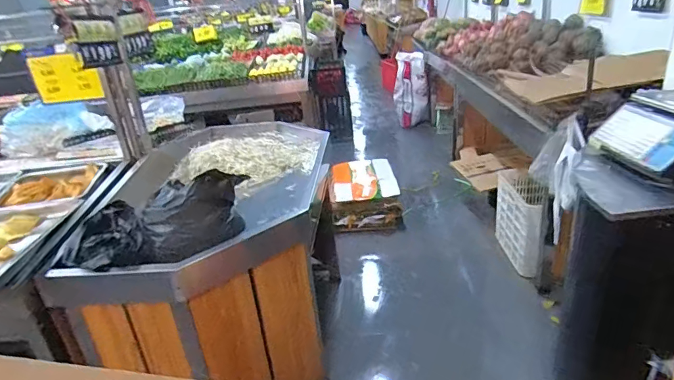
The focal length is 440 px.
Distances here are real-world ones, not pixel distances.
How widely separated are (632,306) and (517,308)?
1162 millimetres

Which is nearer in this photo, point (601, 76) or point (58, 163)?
point (58, 163)

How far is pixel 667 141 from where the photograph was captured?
4.087ft

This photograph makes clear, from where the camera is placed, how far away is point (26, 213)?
5.103ft

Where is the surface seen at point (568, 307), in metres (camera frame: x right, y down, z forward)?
(0.826, 0.418, 1.585)

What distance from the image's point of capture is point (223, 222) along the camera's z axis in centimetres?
130.7

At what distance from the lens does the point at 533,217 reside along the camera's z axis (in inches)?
95.24

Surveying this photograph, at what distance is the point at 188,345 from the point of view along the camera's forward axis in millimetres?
1341

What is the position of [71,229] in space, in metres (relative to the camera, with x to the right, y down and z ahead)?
(-0.829, 0.124, 1.385)

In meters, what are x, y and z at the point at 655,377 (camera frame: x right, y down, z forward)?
(0.947, 0.558, 1.322)

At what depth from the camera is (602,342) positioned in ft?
4.735

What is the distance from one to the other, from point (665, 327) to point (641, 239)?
261 mm

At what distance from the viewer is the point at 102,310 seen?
4.173 ft

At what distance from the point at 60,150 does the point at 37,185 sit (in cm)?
42.0

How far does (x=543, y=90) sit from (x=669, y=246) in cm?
114.5

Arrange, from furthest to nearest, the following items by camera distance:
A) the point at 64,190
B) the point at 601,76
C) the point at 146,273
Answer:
the point at 601,76
the point at 64,190
the point at 146,273

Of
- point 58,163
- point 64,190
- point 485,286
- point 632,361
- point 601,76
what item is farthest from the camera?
point 485,286

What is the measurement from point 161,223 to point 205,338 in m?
0.387

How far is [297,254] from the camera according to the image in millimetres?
1518

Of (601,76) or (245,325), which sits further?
(601,76)

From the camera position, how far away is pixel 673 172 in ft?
4.011

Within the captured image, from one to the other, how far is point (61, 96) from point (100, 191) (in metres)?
0.469

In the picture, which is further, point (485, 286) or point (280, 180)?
point (485, 286)
